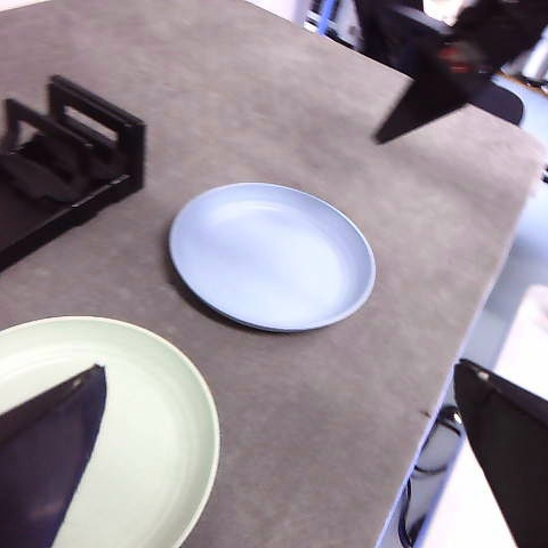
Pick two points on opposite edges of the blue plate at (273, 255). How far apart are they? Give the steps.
Actual size ≈ 20.4 cm
Edges: (169, 257), (373, 257)
Size in pixels = 373 - 169 = 204 px
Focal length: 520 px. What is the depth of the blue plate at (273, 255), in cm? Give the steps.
Depth = focal length · actual size / size in pixels = 520 · 20.4 / 204 = 52.0 cm
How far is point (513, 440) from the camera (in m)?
0.094
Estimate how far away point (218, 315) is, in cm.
45.9
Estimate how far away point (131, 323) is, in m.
0.434
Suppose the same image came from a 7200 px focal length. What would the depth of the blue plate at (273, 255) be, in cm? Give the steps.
Depth = focal length · actual size / size in pixels = 7200 · 20.4 / 204 = 720.0 cm
